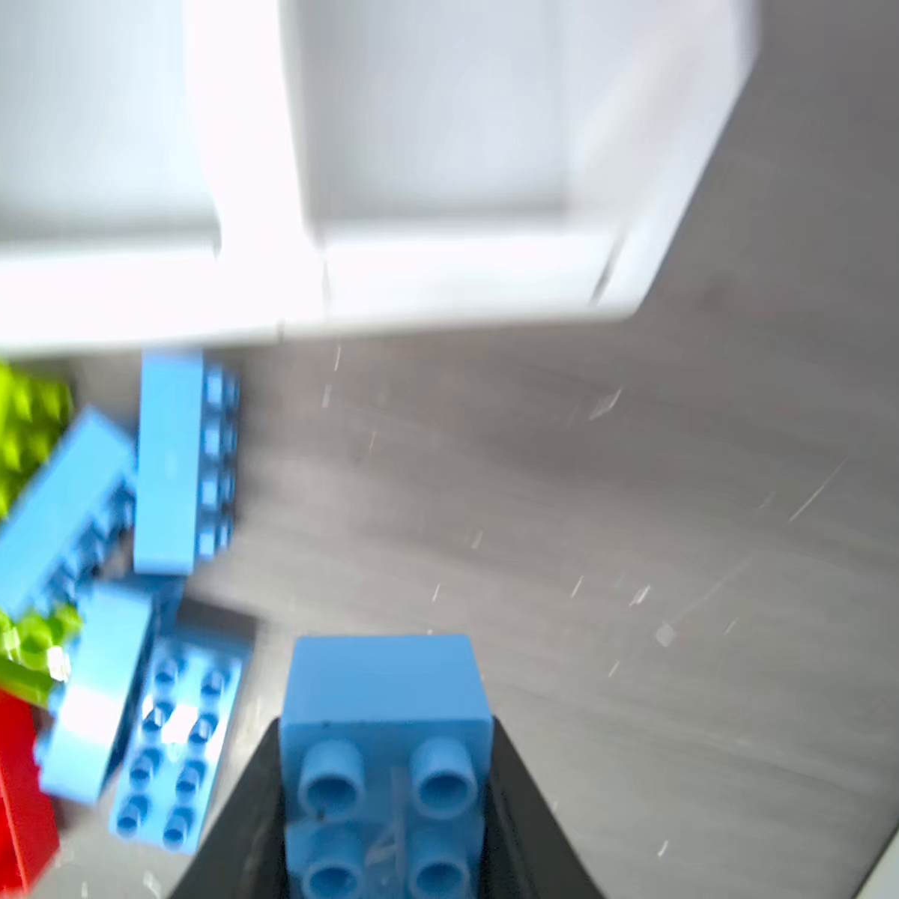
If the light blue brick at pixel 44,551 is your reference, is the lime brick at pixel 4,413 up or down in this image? up
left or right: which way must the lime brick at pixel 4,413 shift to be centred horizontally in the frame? right
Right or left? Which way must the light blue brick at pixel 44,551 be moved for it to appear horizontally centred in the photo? right
